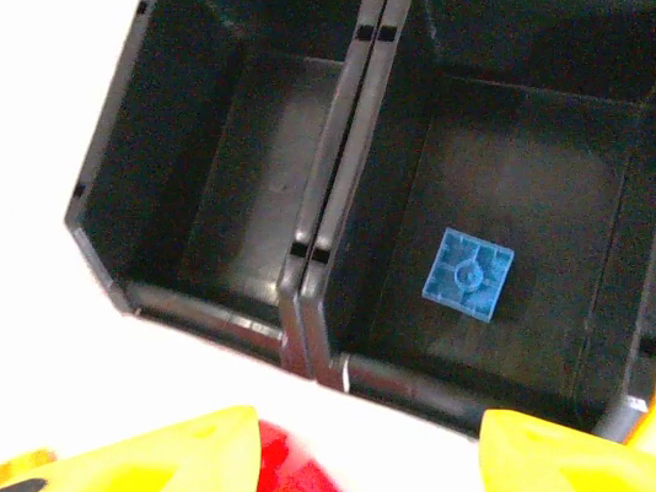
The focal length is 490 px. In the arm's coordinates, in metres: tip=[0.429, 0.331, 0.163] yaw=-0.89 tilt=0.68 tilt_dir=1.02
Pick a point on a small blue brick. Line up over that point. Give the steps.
Small blue brick: at (469, 270)
Where the gripper would land: (441, 388)
Error right in the image ≈ 0.012 m
Error up in the image ≈ 0.050 m
Image right, in the arm's axes = (cos(yaw), sin(yaw)) = (cos(-0.89), sin(-0.89)) = (0.629, -0.777)
Image up, in the arm's axes = (-sin(yaw), cos(yaw)) = (0.777, 0.629)
Move = error right × image right + error up × image up = 0.012 × (0.629, -0.777) + 0.050 × (0.777, 0.629) = (0.046, 0.022) m
Target = tip + move = (0.429, 0.331) + (0.046, 0.022) = (0.475, 0.353) m
Length of the move = √(0.046² + 0.022²) = 0.051 m
Lined up already (within 0.02 m)? 0.051 ≥ 0.02, so no
